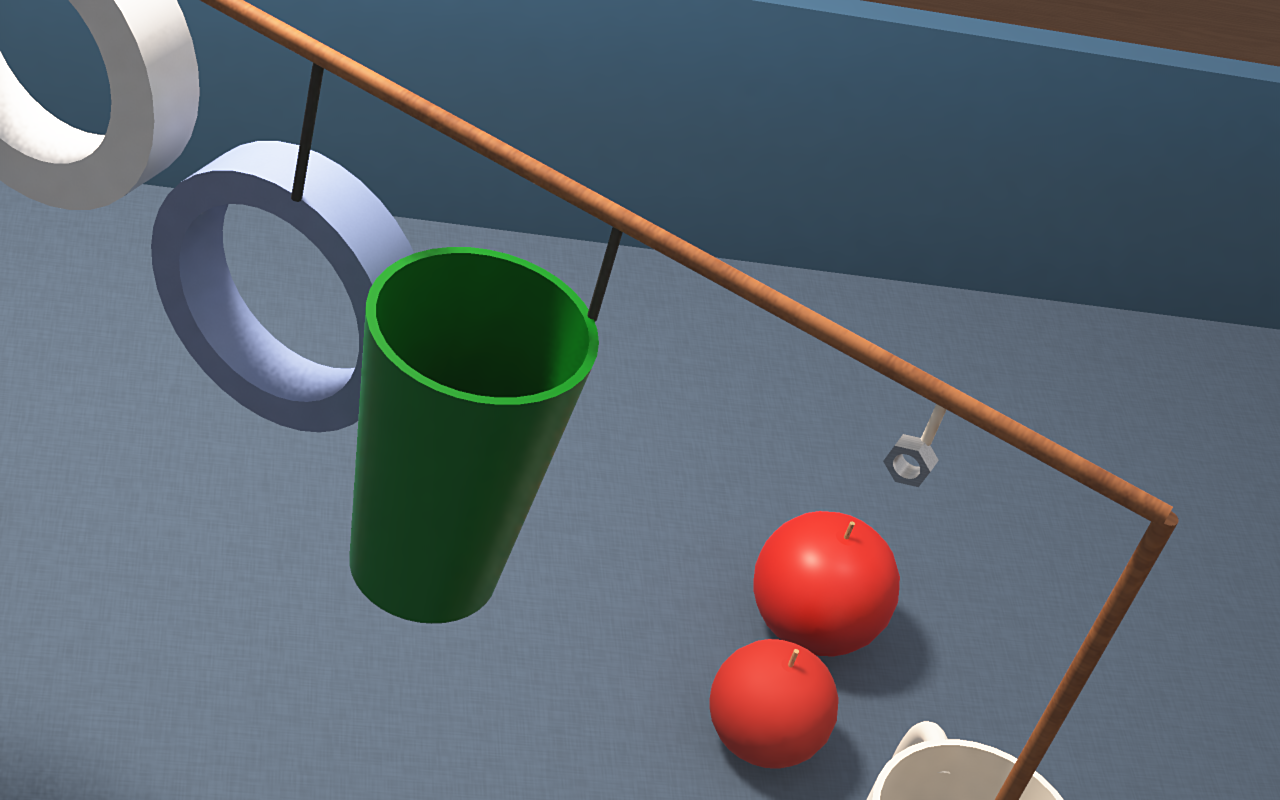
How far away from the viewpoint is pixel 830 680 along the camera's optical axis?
3.316 feet

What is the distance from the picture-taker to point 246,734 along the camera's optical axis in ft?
3.18

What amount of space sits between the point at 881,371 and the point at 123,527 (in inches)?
20.88

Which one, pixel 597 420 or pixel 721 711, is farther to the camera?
pixel 597 420

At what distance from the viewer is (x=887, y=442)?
1.22 metres

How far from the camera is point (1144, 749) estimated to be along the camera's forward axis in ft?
3.59

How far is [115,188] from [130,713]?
12.03 inches

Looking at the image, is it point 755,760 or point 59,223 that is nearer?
point 755,760

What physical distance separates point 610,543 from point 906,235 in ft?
1.47

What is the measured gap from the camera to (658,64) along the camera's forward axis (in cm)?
135.6

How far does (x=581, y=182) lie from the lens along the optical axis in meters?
1.41

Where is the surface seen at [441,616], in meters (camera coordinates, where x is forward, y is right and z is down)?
(0.707, -0.065, 0.071)

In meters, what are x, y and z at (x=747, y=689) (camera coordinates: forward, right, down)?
(0.995, 0.049, 0.133)

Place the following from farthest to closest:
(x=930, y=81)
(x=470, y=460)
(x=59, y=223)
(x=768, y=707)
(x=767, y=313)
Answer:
(x=930, y=81)
(x=767, y=313)
(x=59, y=223)
(x=768, y=707)
(x=470, y=460)

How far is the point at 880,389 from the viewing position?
125.4 cm

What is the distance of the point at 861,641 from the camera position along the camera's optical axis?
105.9 centimetres

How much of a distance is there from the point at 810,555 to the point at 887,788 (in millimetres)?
164
